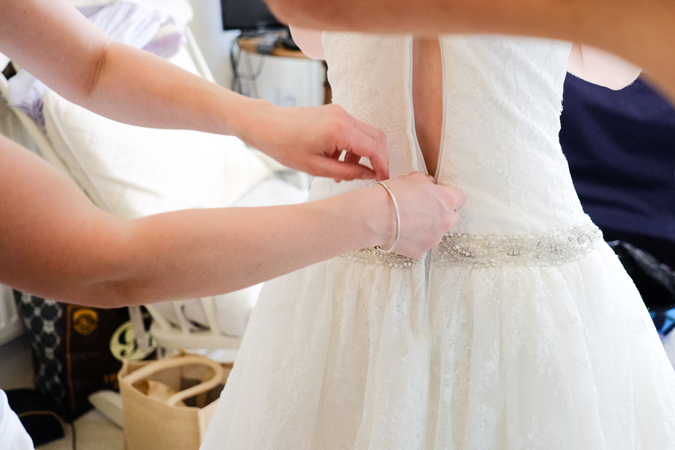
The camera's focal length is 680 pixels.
Q: In three-dimensional space, how far apart are the white pillow @ (148, 162) and the dress zipper @ (441, 152)?
Options: 91.8 centimetres | 152.3 centimetres | 55.3 centimetres | 33.3 centimetres
A: 91.8 centimetres
Q: In three-dimensional space, how far apart are the silver bangle bracelet @ (397, 218) and the beaded bridal belt @ (498, 250)?
Options: 14.0 centimetres | 9.4 centimetres | 6.3 centimetres | 4.2 centimetres
A: 14.0 centimetres
Q: In three-dimensional space, how far apart are the point at (329, 12) and the point at (137, 21)?
Options: 173.6 centimetres | 245.7 centimetres | 122.7 centimetres | 347.6 centimetres
A: 122.7 centimetres
Q: In three-dimensional space, how far apart are the point at (569, 281) and the point at (111, 269)?
Options: 22.3 centimetres | 45.9 centimetres
A: 45.9 centimetres
Q: the dress zipper @ (441, 152) vs the white pillow @ (148, 162), which is further away
Options: the dress zipper | the white pillow
A: the white pillow
Q: Pick the farther one: the silver bangle bracelet @ (397, 218) or the point at (111, 269).
Options: the silver bangle bracelet @ (397, 218) | the point at (111, 269)
A: the silver bangle bracelet @ (397, 218)
